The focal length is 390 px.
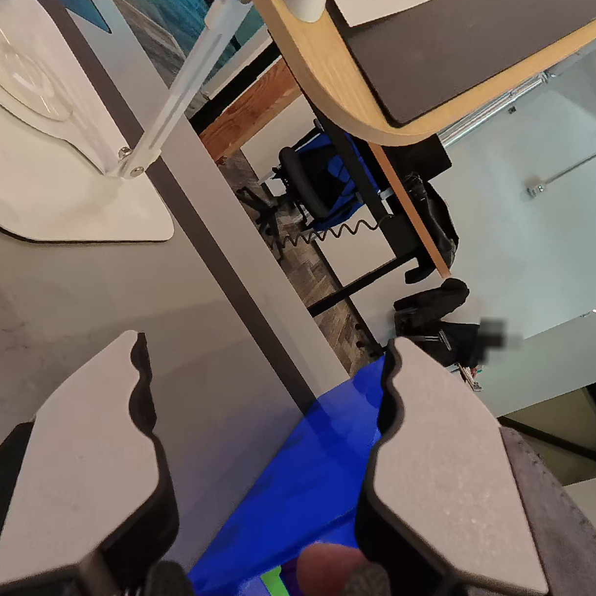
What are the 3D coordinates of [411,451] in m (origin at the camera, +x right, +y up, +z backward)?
(0.023, -0.033, -0.080)

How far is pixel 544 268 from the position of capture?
4277mm

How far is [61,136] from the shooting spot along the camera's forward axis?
0.255m

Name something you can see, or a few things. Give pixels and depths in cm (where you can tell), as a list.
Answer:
- coiled cable (325, 233)
- wooden desk (330, 55): 18.1 cm
- blue box (305, 487): 18.2 cm

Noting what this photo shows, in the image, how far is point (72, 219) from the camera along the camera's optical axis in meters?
0.229

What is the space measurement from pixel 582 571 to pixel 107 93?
0.432 m

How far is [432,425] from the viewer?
88 mm

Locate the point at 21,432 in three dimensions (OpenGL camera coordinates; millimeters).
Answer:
(-60, -29, -77)

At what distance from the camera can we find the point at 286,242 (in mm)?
3887

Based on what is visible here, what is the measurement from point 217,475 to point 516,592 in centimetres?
19.1

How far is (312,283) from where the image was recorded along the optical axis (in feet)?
12.726

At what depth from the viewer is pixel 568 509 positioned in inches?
2.75

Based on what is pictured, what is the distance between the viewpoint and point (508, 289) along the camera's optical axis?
14.353 feet

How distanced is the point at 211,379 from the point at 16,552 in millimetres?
213

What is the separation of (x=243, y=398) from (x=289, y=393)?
0.081 metres
